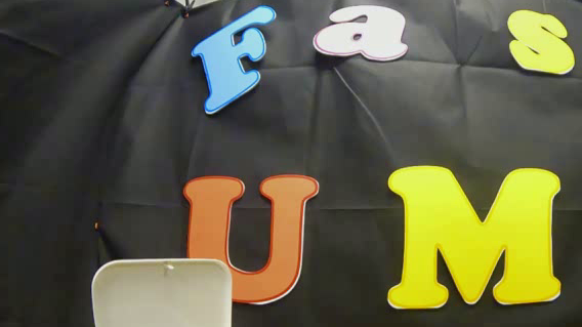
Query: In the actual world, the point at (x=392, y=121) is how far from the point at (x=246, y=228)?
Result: 37 cm
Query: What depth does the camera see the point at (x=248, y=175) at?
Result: 68 cm
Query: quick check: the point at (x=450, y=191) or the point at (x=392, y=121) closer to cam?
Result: the point at (x=450, y=191)
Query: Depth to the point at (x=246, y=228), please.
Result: 64 cm
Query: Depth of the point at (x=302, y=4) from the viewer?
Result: 86 cm
